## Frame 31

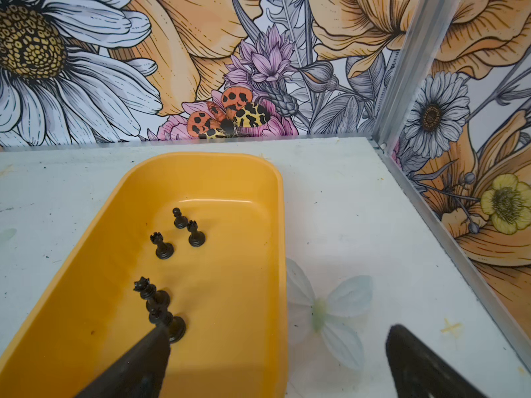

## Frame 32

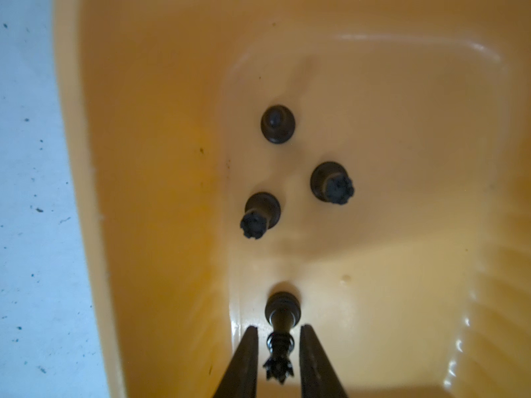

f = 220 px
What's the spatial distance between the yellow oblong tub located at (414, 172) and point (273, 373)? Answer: 10.4 centimetres
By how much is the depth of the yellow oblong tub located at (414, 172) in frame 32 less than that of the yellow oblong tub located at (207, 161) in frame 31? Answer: 16.5 centimetres
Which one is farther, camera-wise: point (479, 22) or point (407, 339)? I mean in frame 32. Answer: point (407, 339)
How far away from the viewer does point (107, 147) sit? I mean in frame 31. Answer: 39.2 centimetres
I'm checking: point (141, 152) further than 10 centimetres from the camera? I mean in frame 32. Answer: nope
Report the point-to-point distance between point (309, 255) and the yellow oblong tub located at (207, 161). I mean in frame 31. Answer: 15.6 centimetres
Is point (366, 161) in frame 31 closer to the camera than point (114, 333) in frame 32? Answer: nope
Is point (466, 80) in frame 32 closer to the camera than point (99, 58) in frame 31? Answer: yep
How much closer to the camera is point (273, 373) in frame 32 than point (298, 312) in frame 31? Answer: 12.3 centimetres
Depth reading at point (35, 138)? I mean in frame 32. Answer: 12.5 centimetres
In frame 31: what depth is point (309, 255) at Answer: 24.9 centimetres
